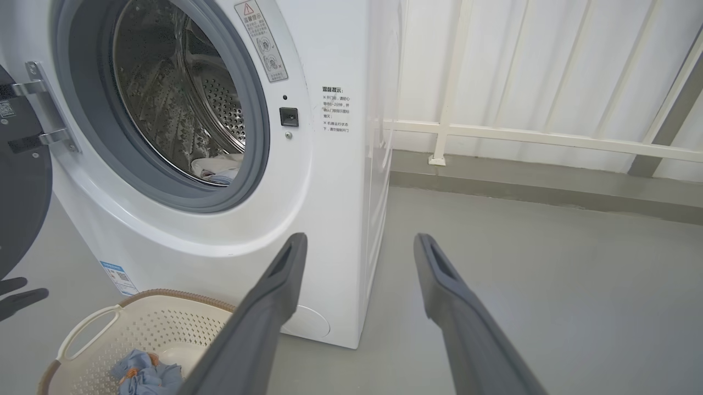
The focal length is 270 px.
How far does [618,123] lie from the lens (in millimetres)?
901

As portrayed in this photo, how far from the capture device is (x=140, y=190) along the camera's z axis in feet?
1.39

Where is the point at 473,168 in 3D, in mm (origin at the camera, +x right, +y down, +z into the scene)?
(479, -108, 1045)

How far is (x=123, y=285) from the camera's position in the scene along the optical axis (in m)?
0.56

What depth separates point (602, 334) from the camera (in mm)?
533

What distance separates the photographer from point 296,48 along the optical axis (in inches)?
9.80

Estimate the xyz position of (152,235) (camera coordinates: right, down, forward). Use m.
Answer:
(-0.341, 0.068, 0.455)

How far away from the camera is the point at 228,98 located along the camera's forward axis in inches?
25.16

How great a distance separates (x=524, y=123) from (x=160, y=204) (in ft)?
3.67

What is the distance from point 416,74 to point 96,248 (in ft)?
3.29

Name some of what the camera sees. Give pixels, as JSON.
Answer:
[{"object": "washing machine door", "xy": [21, 219]}]

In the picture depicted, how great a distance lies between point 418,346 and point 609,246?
2.248 ft

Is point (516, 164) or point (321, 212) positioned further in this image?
point (516, 164)

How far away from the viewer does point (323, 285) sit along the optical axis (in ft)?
1.36

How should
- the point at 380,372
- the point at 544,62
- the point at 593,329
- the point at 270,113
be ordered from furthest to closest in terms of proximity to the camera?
the point at 544,62 > the point at 593,329 > the point at 380,372 > the point at 270,113

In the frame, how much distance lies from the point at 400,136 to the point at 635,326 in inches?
34.04

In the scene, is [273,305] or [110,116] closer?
[273,305]

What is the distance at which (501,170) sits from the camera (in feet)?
3.38
